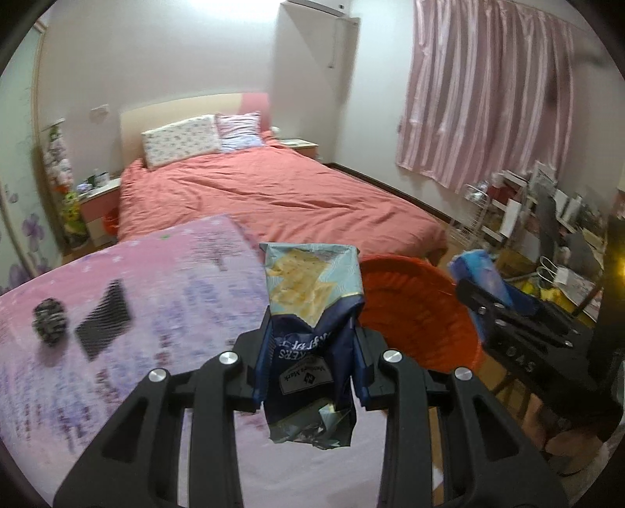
Between the spot at pixel 147,165 and the spot at pixel 179,391, which is further from where the shot was taken?
Answer: the spot at pixel 147,165
Between the spot at pixel 199,130 and the spot at pixel 147,165, what's the distance? [metres] Roughly is fine.
Answer: 0.5 m
I'd like the distance from the camera to the spot at pixel 199,130. [metres] Roughly is fine.
Answer: 1.7 m
